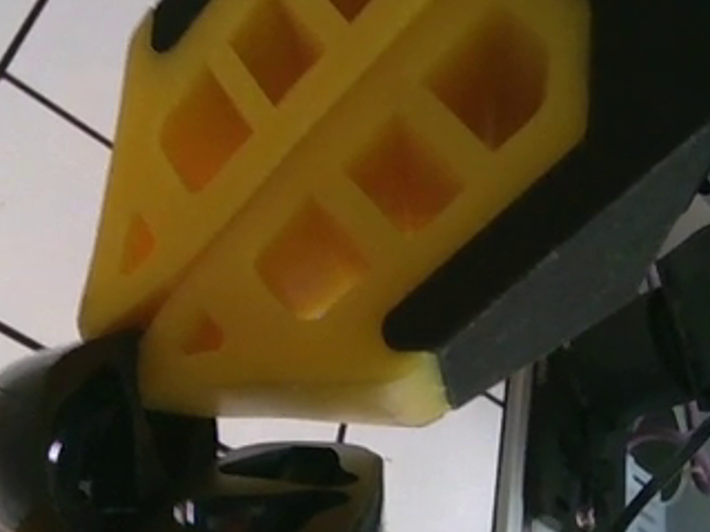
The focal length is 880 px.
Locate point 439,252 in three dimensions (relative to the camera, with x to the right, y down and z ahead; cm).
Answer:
(0.7, -0.1, 8.0)

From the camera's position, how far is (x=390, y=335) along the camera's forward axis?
0.081 metres

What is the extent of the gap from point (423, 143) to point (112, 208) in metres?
0.037

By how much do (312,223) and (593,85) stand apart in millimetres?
29

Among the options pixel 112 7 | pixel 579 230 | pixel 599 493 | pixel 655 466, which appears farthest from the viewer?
pixel 655 466

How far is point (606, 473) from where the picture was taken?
49.6 cm

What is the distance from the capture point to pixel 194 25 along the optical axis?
3.70 inches

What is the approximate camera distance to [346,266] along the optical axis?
3.46 inches

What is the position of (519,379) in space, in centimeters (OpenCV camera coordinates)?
(8.7, 6.1, 48.6)

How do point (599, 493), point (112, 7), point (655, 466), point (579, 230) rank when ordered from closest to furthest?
point (579, 230) → point (112, 7) → point (599, 493) → point (655, 466)

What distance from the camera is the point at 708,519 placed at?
1.855ft

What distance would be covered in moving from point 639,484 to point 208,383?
49.3 cm

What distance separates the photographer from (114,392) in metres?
0.085

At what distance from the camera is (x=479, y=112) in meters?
0.088

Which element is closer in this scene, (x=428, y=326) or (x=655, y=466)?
(x=428, y=326)

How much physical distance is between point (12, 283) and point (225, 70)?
24.7 cm

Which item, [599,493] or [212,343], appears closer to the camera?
[212,343]

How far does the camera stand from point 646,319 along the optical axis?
466mm

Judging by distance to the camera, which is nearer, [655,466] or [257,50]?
[257,50]

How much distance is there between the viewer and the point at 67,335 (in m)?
0.318

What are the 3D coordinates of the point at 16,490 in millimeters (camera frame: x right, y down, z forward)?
(-29, 19, 71)

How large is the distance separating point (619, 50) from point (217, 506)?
0.180ft

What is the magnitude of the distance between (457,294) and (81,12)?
13.74 inches
